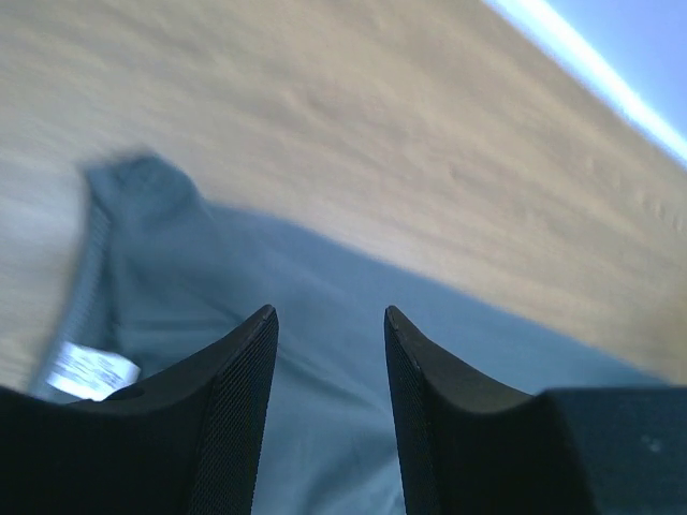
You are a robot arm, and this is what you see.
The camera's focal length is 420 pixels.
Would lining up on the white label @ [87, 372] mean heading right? No
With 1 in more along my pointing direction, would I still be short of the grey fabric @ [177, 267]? Yes
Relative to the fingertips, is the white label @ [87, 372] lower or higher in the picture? Lower
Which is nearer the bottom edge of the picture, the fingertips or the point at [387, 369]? The point at [387, 369]
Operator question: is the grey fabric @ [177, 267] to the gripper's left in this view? Yes
